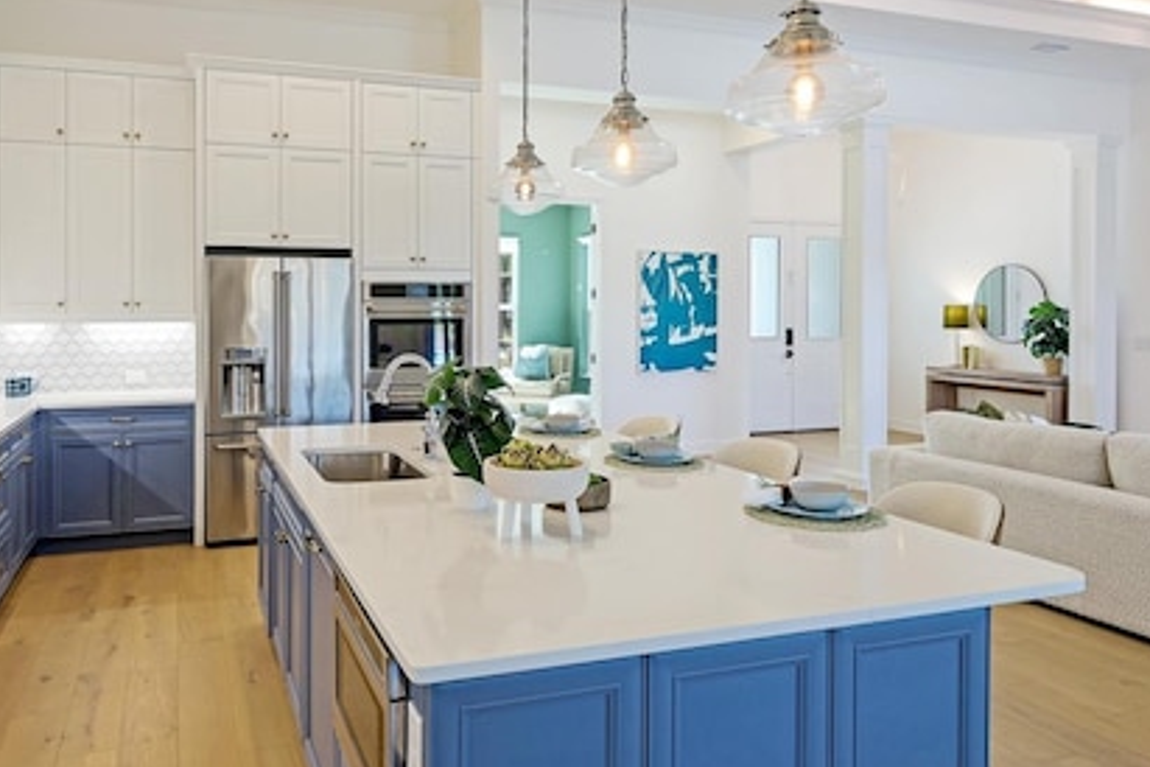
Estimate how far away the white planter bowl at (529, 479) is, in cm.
194.4
